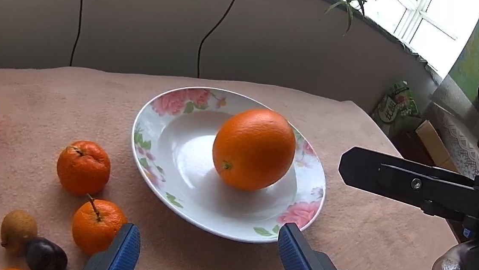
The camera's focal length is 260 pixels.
Query: How broad is the large orange at (x=253, y=149) in mm?
Result: From the image, the width of the large orange at (x=253, y=149) is estimated at 63 millimeters.
Query: Estimate the real-world distance between the small orange fruit at (x=82, y=167) and the large orange at (x=253, y=149). In mm, please.
Result: The segment joining the small orange fruit at (x=82, y=167) and the large orange at (x=253, y=149) has a length of 120 millimeters.
Query: Estimate the camera's range to the flowered plate. In mm, please.
Result: Measured from the camera, the flowered plate is 243 millimeters away.
